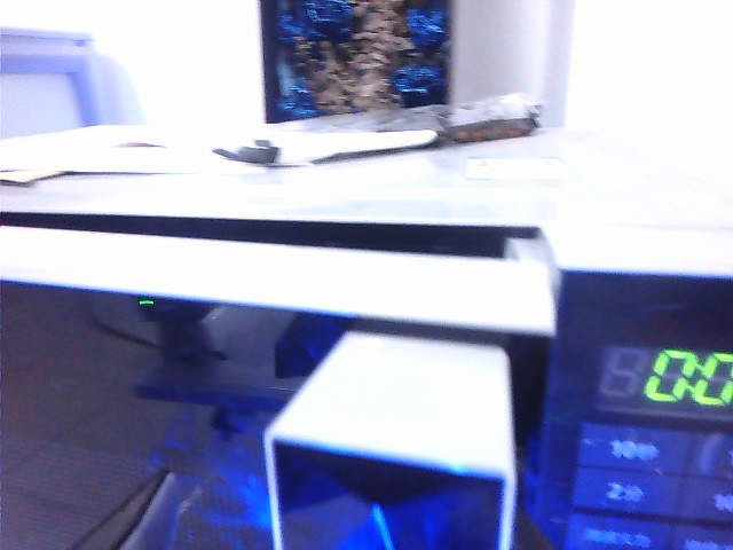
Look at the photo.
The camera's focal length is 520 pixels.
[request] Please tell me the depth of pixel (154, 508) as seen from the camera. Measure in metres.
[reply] Around 0.083 metres.
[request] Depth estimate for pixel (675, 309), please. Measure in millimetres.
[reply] Around 126 millimetres.
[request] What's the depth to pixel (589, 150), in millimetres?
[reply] Around 281 millimetres.
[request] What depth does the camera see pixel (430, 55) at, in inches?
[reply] Around 22.6 inches.
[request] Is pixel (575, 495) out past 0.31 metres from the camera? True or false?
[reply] False.
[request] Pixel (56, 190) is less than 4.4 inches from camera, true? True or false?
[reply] False.
